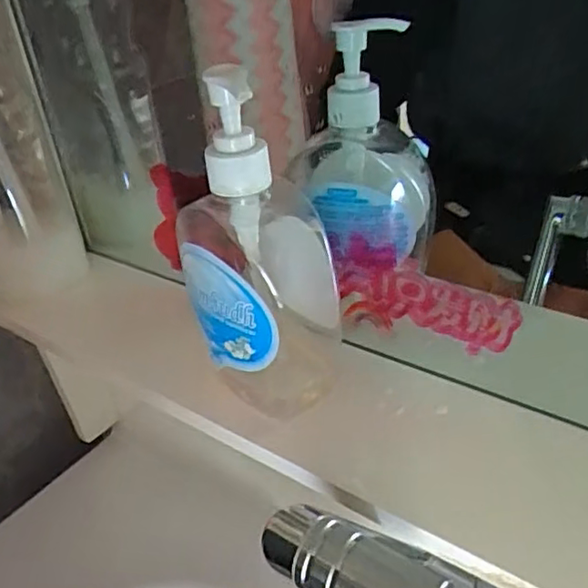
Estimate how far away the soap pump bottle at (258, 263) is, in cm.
32.2
